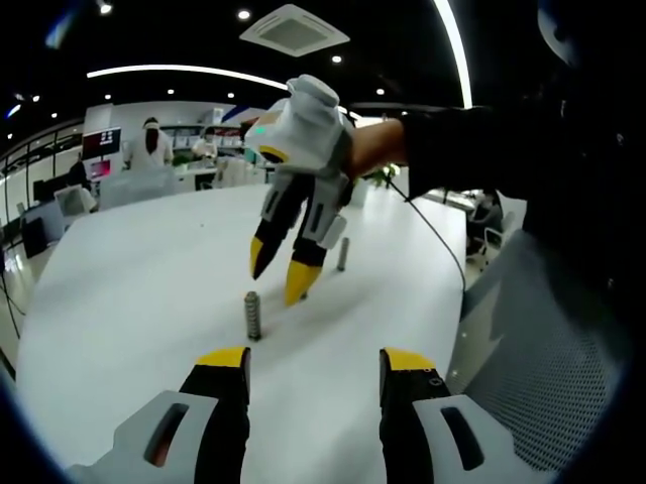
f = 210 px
Q1. Work out which of point [230, 136] and point [279, 398] is closer to the camera. Tell me briefly.
A1. Looks like point [279, 398].

Q2. Judging by depth only, is point [362, 134] nearer to the viewer than point [233, 117]?
A2. Yep

Q3. Could you estimate how far point [214, 211] is from the camera? Tell me briefly.
A3. About 0.648 metres from the camera.

Q4. What is the depth value of point [371, 357]? Tell me briefly.
A4. Around 0.202 metres.

Q5. Tell me the distance between the camera and point [354, 174]. Tell me briefly.
A5. Roughly 0.196 metres from the viewpoint.

